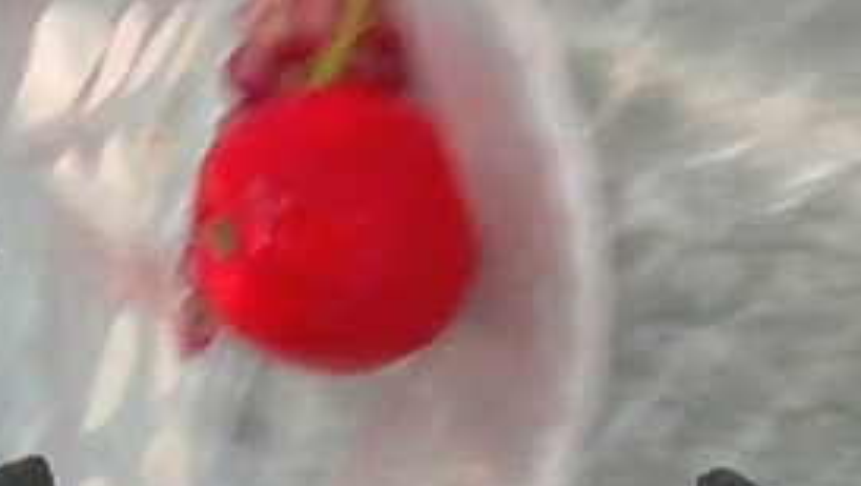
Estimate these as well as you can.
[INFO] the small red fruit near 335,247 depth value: 316 mm.
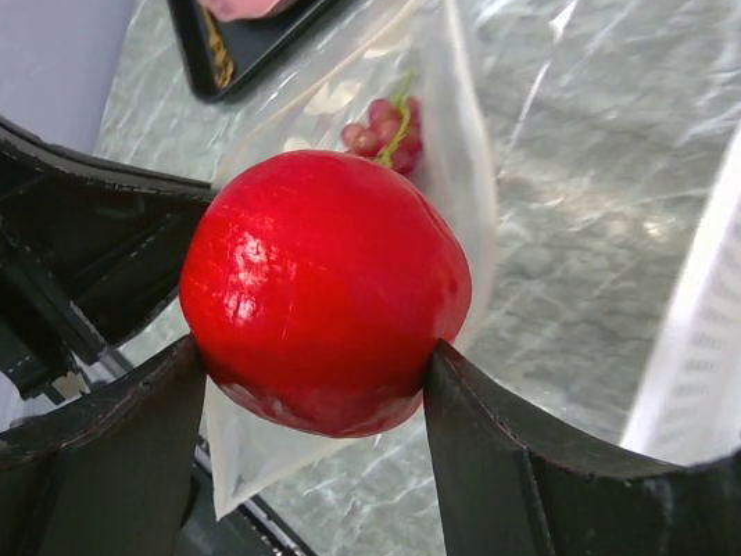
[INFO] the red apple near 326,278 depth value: 122 mm.
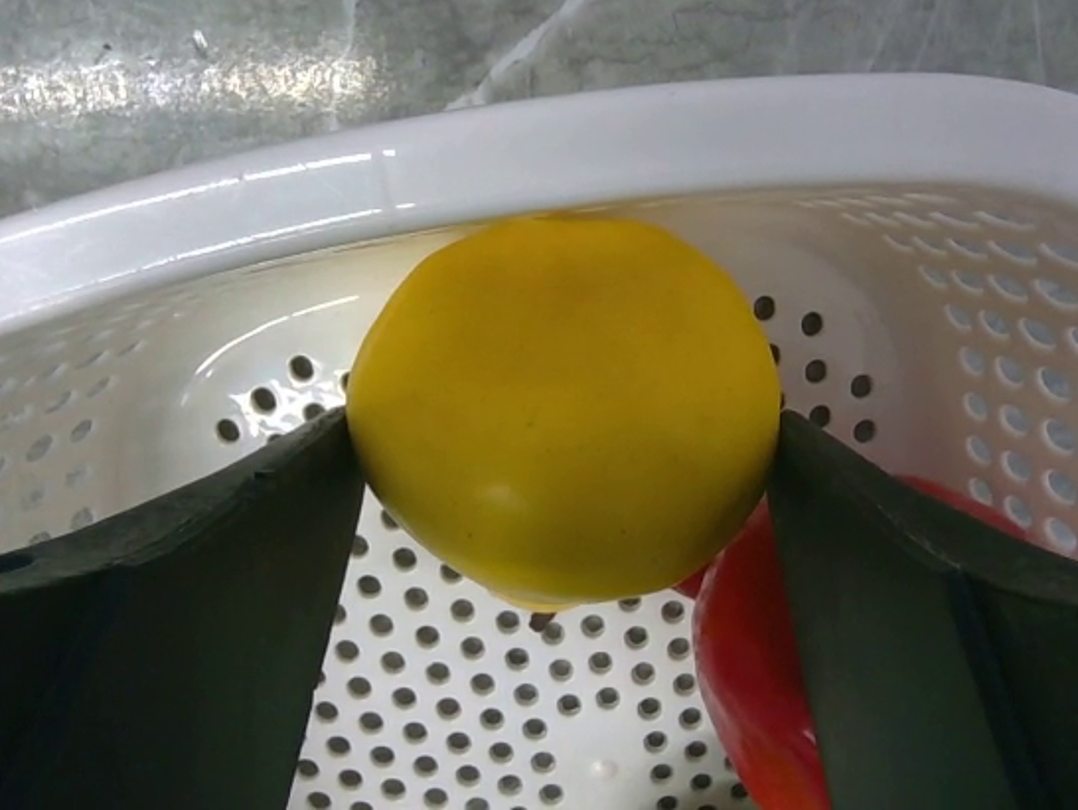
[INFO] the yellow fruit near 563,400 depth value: 120 mm.
